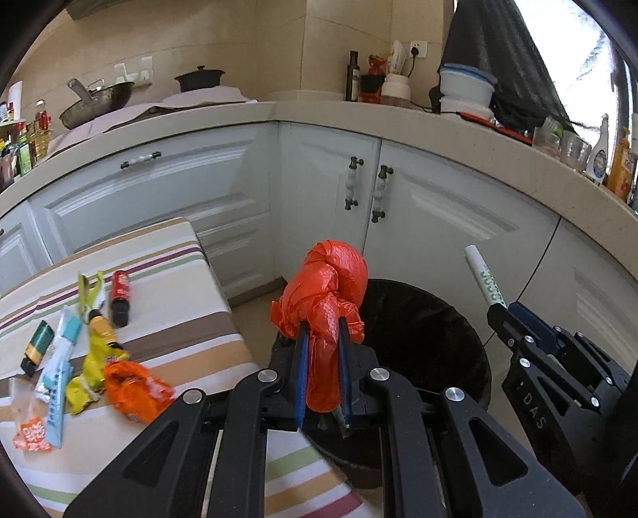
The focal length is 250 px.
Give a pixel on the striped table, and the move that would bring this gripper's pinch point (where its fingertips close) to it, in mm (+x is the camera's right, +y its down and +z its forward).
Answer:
[171,315], offset (-140, 9, 63)

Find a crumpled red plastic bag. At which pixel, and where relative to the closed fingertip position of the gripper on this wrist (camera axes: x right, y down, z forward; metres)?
[325,295], offset (0.002, -0.021, -0.012)

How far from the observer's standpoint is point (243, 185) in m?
0.699

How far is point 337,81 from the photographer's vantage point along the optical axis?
0.705 m

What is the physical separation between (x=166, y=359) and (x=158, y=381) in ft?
0.147

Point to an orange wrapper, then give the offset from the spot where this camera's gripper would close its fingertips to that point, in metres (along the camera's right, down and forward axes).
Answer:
(133,389), offset (-0.118, 0.041, -0.026)

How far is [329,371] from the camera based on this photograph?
0.336 ft

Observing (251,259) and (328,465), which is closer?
(328,465)

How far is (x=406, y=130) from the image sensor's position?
0.328 m

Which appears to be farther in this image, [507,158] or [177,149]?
[177,149]

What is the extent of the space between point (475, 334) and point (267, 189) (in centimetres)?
70.9

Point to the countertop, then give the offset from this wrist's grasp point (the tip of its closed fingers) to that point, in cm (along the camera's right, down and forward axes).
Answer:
(458, 128), offset (18.7, -22.6, 12.6)

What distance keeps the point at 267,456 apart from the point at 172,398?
0.228 feet

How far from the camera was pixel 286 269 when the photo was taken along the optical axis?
963 millimetres

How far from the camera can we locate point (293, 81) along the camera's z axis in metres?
0.672

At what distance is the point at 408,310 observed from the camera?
1.171 feet

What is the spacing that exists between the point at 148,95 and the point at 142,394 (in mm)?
1198

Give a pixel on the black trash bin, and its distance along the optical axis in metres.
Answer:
(430, 331), 0.345 metres

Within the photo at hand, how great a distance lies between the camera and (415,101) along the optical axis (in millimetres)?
745

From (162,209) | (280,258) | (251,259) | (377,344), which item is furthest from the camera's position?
(280,258)

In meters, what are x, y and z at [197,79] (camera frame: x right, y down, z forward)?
(-0.441, -0.661, 0.583)

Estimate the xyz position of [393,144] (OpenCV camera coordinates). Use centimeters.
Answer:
(12.8, -22.1, 38.7)
